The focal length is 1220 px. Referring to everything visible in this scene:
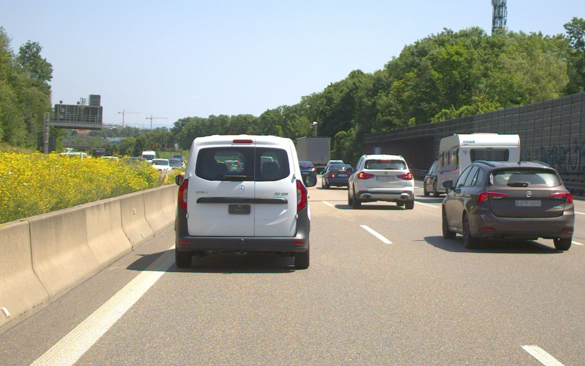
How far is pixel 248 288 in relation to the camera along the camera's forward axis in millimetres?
14267

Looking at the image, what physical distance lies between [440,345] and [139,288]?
5.01 metres

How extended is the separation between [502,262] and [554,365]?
9.08 m

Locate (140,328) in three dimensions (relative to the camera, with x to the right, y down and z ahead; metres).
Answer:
(-1.35, 1.28, 10.81)

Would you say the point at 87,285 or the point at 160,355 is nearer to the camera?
the point at 160,355

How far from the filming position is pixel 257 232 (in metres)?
15.1

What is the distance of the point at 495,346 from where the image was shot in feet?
32.9

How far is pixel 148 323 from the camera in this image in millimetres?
11128

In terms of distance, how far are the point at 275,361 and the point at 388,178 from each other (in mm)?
27119

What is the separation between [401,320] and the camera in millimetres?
11525

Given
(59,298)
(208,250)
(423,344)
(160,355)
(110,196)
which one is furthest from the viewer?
(110,196)

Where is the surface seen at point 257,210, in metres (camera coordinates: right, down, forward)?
(-0.43, 0.34, 14.95)

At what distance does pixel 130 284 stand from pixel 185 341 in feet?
14.6

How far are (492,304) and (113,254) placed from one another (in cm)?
576

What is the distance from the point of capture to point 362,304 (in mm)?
12767

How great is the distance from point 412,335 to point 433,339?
0.76 ft

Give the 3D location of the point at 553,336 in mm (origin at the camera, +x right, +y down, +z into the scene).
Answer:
(2264, 1324, 10597)

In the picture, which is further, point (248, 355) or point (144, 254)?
point (144, 254)

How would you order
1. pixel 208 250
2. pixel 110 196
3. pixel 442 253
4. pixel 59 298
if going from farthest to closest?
pixel 442 253 → pixel 110 196 → pixel 208 250 → pixel 59 298

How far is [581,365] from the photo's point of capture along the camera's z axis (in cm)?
909

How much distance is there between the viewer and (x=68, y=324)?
1107 cm

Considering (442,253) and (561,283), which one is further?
(442,253)

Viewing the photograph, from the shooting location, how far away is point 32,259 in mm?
11753
